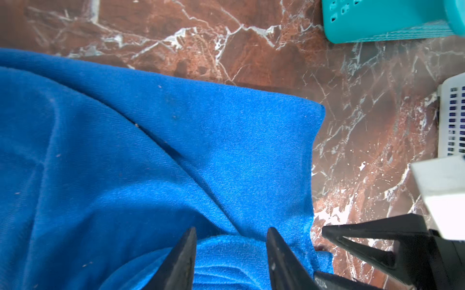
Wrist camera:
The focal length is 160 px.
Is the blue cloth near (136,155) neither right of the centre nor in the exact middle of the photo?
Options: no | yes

yes

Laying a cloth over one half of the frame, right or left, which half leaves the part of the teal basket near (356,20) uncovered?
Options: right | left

left

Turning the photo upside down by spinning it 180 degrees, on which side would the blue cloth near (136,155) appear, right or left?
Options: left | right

right

